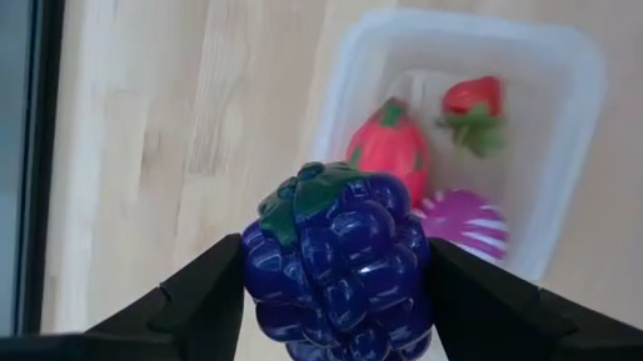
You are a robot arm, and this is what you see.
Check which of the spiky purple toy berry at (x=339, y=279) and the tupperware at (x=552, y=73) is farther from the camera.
tupperware

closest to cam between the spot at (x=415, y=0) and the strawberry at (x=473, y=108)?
strawberry at (x=473, y=108)

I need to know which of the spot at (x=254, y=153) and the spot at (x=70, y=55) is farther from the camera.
spot at (x=70, y=55)

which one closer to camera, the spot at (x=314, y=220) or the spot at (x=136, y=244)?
spot at (x=314, y=220)

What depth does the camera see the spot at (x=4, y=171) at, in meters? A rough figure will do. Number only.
1.79

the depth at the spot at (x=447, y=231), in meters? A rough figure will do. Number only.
0.21

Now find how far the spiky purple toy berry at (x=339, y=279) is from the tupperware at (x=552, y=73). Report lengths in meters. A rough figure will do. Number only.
0.20

